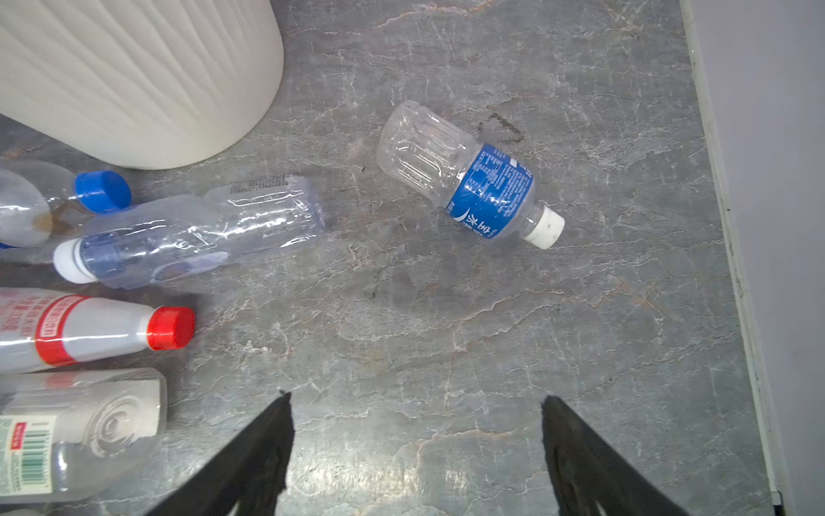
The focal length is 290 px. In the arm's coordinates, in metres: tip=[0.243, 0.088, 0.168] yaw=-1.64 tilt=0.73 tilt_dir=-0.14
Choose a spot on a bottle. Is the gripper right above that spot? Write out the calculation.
Bottle: at (471, 179)
Where the gripper would land: (403, 362)
Gap right in the picture ≈ 0.050 m
Gap up in the picture ≈ 0.128 m
Picture right, in the arm's axes = (cos(yaw), sin(yaw)) = (cos(-1.64), sin(-1.64)) = (-0.069, -0.998)
Picture up, in the arm's axes = (-sin(yaw), cos(yaw)) = (0.998, -0.069)
Move = gap right × picture right + gap up × picture up = 0.050 × (-0.069, -0.998) + 0.128 × (0.998, -0.069) = (0.124, -0.059) m
New position = tip + move = (0.243, 0.088) + (0.124, -0.059) = (0.367, 0.029) m
Length of the move = √(0.124² + (-0.059)²) = 0.137 m
Lined up (within 0.02 m)? 0.137 ≥ 0.02, so no
